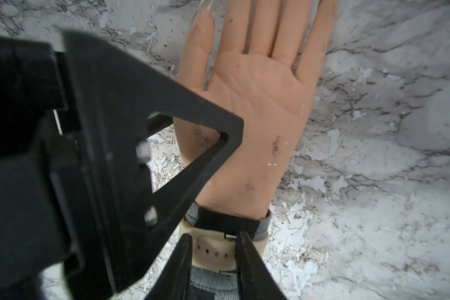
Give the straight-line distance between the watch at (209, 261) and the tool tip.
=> About 0.9 centimetres.
